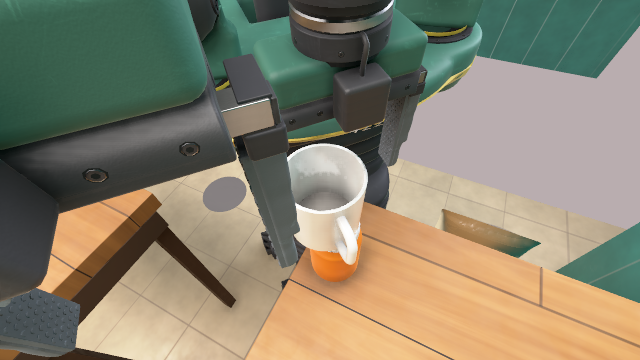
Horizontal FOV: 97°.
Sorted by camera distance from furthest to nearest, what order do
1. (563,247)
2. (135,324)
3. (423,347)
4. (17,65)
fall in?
(563,247), (135,324), (423,347), (17,65)

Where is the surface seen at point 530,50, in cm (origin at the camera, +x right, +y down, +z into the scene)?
(173.6, -106.8, 235.0)

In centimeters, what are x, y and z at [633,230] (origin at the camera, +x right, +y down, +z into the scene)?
(104.4, 16.8, 94.9)

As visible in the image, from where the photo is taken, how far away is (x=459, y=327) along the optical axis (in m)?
0.426

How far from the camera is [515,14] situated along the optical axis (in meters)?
2.223

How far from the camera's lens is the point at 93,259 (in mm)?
582

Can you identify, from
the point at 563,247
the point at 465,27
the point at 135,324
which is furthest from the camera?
the point at 563,247

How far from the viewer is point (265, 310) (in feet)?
4.250

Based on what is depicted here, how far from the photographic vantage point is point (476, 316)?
435mm

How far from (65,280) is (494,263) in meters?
0.786

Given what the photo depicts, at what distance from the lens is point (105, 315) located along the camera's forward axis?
51.32 inches

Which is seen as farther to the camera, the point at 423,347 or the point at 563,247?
the point at 563,247

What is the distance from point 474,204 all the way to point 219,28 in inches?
64.15

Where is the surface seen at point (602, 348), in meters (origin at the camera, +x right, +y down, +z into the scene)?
(0.401, 0.239, 0.404)

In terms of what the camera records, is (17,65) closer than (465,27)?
Yes

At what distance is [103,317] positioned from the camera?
1299mm

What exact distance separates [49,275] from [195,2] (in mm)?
590

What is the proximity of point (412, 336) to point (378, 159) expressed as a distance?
374 mm

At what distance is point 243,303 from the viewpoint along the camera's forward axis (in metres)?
1.317

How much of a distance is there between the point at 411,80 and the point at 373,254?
0.356 m

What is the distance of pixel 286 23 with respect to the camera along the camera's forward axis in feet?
1.683

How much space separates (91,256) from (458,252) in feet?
2.325

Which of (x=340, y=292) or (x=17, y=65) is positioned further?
(x=340, y=292)
